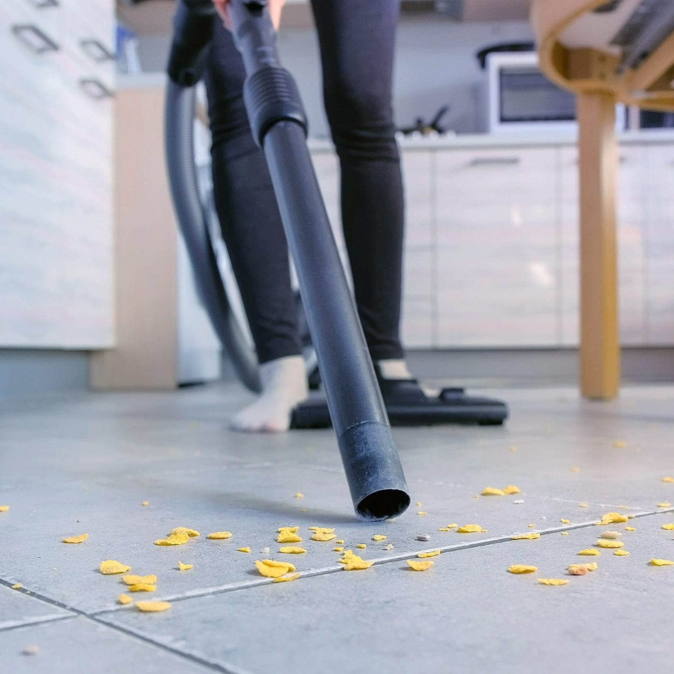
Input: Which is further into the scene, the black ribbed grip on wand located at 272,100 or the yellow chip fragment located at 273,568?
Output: The black ribbed grip on wand is the farther one.
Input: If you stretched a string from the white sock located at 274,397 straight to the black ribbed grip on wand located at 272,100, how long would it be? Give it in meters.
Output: About 0.56 m, straight-line.
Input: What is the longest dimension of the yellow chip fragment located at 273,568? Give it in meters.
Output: Estimated 0.03 m.
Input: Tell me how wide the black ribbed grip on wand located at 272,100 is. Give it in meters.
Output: 0.05 m wide.
